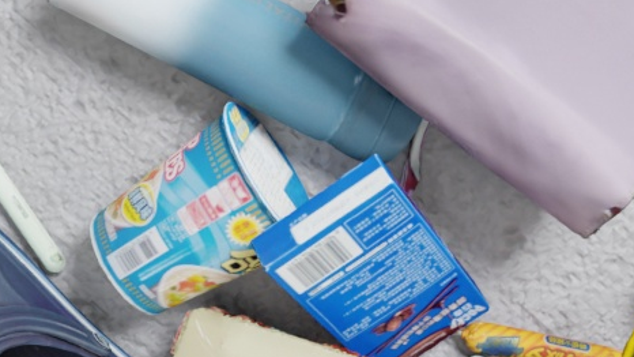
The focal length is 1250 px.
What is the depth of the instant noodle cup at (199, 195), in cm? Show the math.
Opposite edges: (118, 292), (283, 152)
Physical size ≈ 12.7 cm
Apparent size = √((283 - 118)² + (292 - 152)²) = 216 px
Depth = focal length × physical size / apparent size = 1250 × 12.7 / 216 = 73.5 cm
